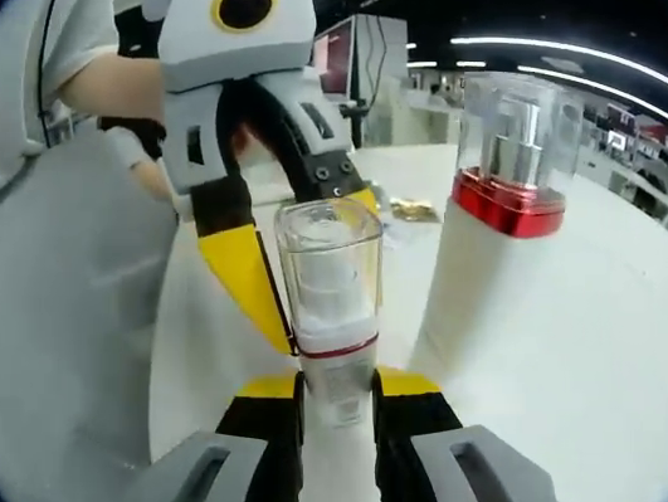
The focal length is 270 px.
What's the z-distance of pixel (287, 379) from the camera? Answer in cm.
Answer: Somewhere near 9.5 centimeters.
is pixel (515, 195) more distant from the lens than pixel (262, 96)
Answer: no
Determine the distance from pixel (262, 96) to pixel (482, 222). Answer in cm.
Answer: Estimated: 11.6 centimeters.
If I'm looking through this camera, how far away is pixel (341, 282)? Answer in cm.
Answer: 7.6 centimeters.
